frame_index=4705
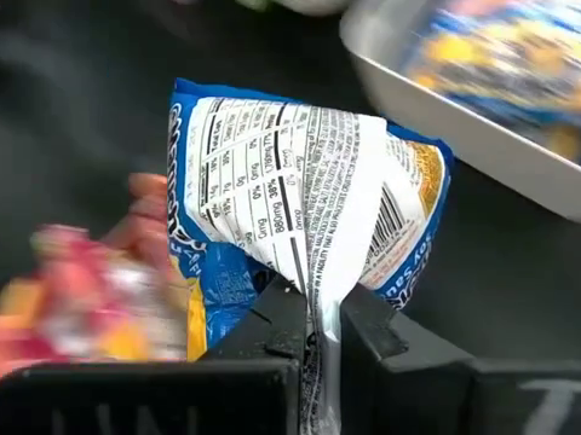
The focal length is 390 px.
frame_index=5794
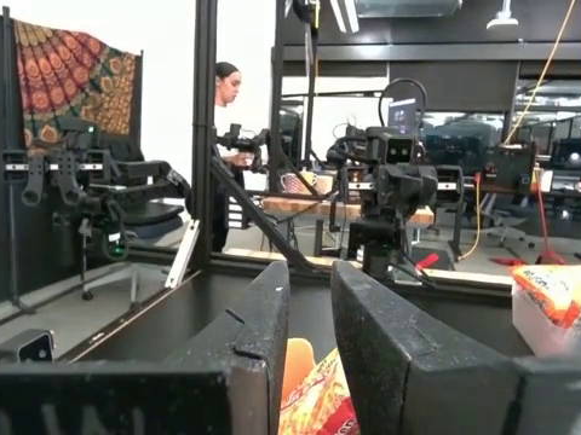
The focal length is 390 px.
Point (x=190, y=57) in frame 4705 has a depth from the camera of 14in.
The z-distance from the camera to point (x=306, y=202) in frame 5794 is 72in.
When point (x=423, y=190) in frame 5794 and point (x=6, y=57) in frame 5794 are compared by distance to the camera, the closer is point (x=423, y=190) in frame 5794.
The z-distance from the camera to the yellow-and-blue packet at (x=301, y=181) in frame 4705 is 4in.
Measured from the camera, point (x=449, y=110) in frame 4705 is 9in away.
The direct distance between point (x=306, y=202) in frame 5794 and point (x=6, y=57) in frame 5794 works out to 79in.
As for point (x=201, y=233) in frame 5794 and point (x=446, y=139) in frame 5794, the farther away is point (x=446, y=139) in frame 5794.
